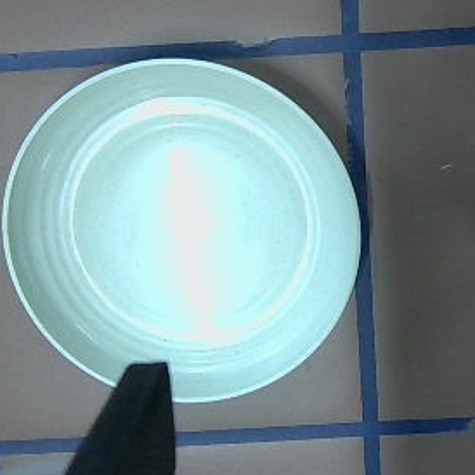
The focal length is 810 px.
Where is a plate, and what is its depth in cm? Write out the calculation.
Location: (181, 224)
Edges: (7, 183), (354, 274)
Size in pixels = √((354 − 7)² + (274 − 183)²) = 359 px
Physical size ≈ 19.8 cm
Distance from the camera = focal length × physical size / size in pixels = 810 × 19.8 / 359 = 44.7 cm
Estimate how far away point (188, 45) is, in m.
0.451
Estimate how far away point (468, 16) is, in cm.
44.8
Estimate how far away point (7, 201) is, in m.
0.445
